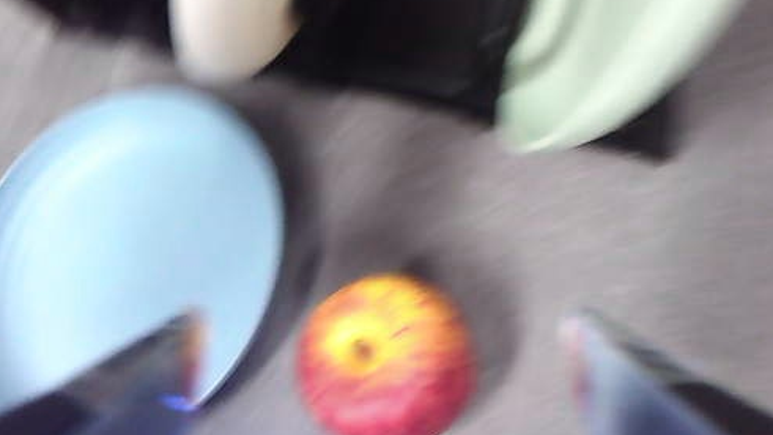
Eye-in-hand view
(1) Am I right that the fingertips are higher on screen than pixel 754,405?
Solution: yes
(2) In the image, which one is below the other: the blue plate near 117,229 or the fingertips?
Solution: the fingertips
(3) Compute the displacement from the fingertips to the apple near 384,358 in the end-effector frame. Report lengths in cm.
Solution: left: 0.1, then down: 9.0, then forward: 11.9
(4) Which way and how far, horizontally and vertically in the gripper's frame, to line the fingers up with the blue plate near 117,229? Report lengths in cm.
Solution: left: 15.6, then down: 9.8
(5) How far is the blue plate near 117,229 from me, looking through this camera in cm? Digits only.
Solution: 41.0
